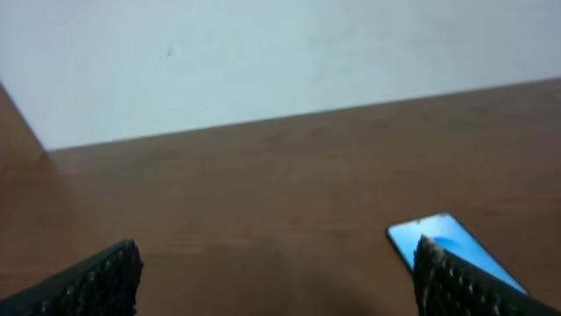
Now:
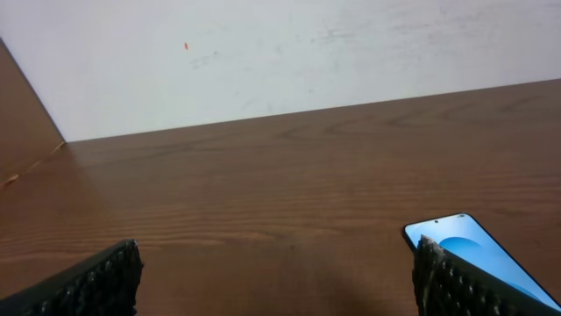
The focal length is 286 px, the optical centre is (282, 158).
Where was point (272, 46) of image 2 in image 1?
[256, 52]
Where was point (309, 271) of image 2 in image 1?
[296, 275]
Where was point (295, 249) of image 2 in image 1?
[282, 253]
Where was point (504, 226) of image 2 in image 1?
[483, 224]
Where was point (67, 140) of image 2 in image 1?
[46, 149]
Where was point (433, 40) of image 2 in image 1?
[413, 46]
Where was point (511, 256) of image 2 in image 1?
[490, 253]
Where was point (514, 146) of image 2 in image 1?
[491, 147]
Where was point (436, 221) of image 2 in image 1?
[418, 221]
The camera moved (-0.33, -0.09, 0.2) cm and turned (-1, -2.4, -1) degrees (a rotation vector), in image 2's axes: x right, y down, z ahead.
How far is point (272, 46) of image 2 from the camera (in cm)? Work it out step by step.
Same point in image 1: (256, 52)
Lens distortion: small
With the camera's turn undone = (256, 52) rotated by (1, 2.4, 1) degrees = (270, 46)
Parallax in x = 270 - 272 = -2 px, too small to triangulate
Depth by eye ~ 54.8 cm
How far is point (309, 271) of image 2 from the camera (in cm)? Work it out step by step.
Same point in image 1: (296, 275)
Lens distortion: small
With the camera's turn undone = (296, 275) rotated by (1, 2.4, 1) degrees = (306, 270)
Parallax in x = 306 - 309 = -3 px, too small to triangulate
Depth by eye ~ 27.6 cm
